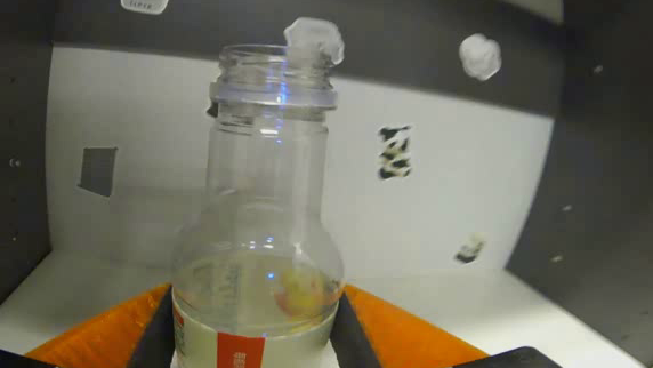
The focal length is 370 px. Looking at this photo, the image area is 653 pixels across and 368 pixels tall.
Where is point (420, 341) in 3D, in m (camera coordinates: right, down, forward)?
(0.034, 0.061, 0.112)

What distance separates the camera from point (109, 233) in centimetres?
25.1

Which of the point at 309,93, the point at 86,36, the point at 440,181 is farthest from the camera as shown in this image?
the point at 440,181

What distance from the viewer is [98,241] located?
25.2cm

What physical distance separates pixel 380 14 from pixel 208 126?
0.540 feet

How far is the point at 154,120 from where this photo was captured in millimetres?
231

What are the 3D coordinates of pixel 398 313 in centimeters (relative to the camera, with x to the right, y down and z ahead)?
(3.0, 5.7, 13.2)

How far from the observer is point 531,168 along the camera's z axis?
35.0 cm

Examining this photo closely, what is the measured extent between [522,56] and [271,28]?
0.246 m

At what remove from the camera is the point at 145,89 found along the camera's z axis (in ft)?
0.727

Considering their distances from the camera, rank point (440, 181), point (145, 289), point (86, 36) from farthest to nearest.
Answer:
point (440, 181)
point (145, 289)
point (86, 36)

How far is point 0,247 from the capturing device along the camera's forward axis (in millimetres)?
167

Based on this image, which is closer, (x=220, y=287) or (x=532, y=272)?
(x=220, y=287)

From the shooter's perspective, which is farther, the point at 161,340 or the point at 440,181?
the point at 440,181

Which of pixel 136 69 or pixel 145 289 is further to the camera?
pixel 145 289

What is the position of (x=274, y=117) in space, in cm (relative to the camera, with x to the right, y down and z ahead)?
(-1.4, -2.1, 10.0)

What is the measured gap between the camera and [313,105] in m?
0.103

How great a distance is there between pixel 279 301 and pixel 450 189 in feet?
0.827

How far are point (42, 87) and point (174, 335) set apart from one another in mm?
218

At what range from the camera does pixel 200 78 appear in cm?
23.1

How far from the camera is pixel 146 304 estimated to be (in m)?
0.125

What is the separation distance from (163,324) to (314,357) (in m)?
0.059

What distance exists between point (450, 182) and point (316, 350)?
0.775 ft
